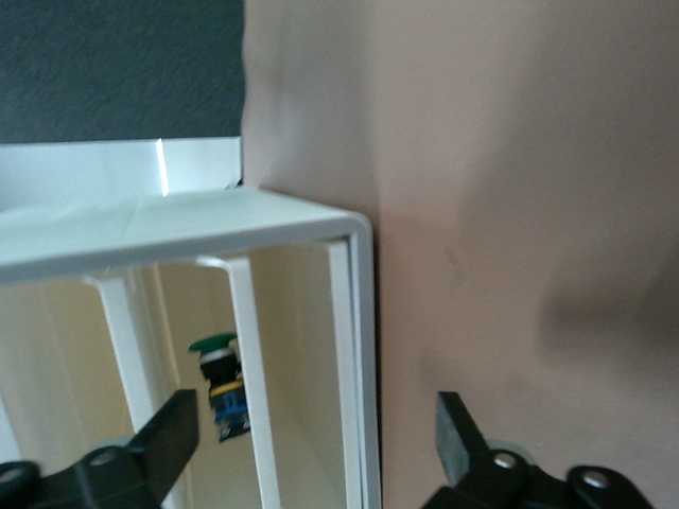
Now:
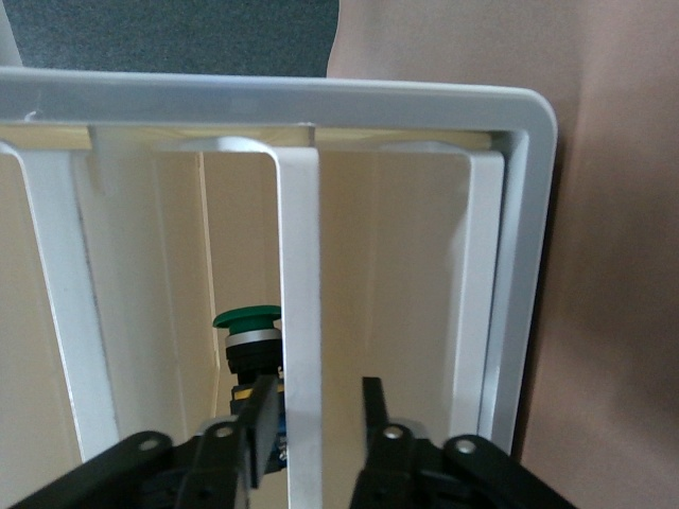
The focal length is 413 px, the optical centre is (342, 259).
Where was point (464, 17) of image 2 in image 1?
[328, 143]
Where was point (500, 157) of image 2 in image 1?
[344, 244]
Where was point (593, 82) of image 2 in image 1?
[382, 208]
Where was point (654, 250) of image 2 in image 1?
[408, 292]
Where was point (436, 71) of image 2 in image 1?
[317, 168]
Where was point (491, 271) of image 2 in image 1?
[349, 303]
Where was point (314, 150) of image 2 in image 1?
[247, 258]
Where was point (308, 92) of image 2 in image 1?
[241, 234]
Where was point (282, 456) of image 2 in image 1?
[245, 425]
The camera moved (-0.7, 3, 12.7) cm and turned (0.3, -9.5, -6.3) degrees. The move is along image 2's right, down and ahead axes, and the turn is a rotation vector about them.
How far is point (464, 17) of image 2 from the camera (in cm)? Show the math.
Match in image 1: (328, 143)
Lens distortion: small
Corrected for the turn = (328, 143) rotated by (-0.3, 9.5, 6.3) degrees = (410, 147)
Parallax in y = 147 - 17 = 130 px
Pixels from centre = 147 - 259 = -112 px
Depth = (focal length * move down - pixels from centre * move ahead) / parallax = (413 * 3 - (-112) * 12.7) / 130 = (1239 - (-1422.4)) / 130 = 2661.4 / 130 = 20.5 cm
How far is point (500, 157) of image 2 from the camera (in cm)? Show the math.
Match in image 1: (344, 244)
Lens distortion: small
Corrected for the turn = (344, 244) rotated by (-0.3, 9.5, 6.3) degrees = (415, 250)
Parallax in y = 250 - 157 = 93 px
Pixels from centre = 250 - 259 = -9 px
Depth = (focal length * move down - pixels from centre * move ahead) / parallax = (413 * 3 - (-9) * 12.7) / 93 = (1239 - (-114.3)) / 93 = 1353.3 / 93 = 14.6 cm
